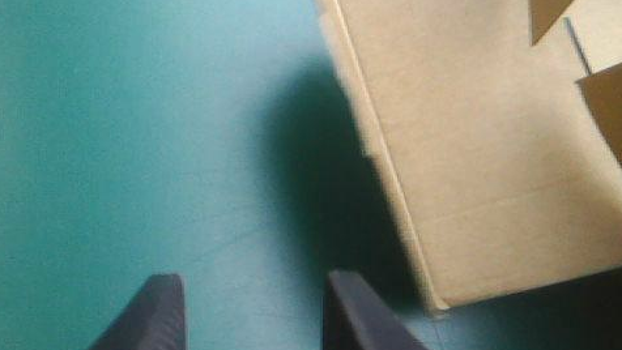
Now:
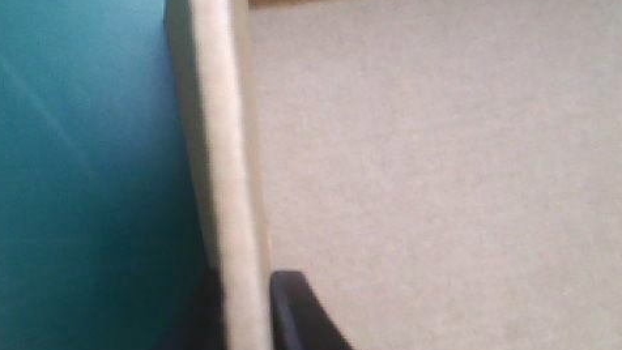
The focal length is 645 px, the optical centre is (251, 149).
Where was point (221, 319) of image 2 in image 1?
on the gripper
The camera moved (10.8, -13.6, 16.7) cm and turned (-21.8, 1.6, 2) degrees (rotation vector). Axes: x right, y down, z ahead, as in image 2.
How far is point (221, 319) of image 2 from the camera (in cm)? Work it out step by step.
In image 1: it moves with the camera, so can't triangulate
Estimated depth ≈ 9.6 cm
